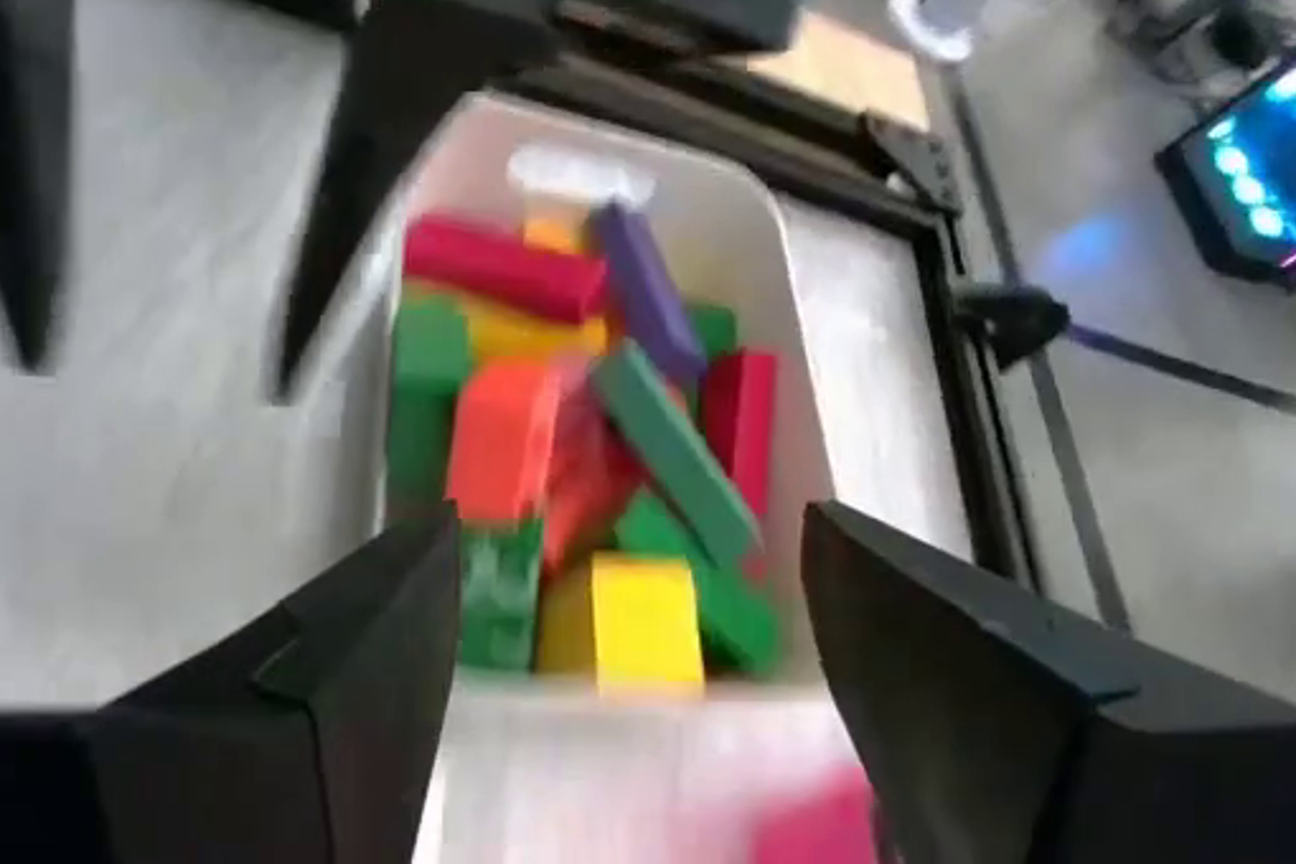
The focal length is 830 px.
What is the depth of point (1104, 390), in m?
1.955
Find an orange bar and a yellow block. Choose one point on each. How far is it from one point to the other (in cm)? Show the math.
Orange bar: pixel (512, 392), depth ~ 21.3 cm
Yellow block: pixel (621, 636), depth ~ 21.0 cm
Gap across the image ~ 6.8 cm
Depth gap = 21.3 - 21.0 = 0.3 cm
Total distance = sqrt(gap across the image**2 + depth gap**2) = sqrt(6.8**2 + 0.3**2) = 6.8 cm
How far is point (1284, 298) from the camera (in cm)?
251.3
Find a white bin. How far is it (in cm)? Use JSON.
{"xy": [519, 156], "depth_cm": 30.1}
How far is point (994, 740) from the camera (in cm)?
6.7
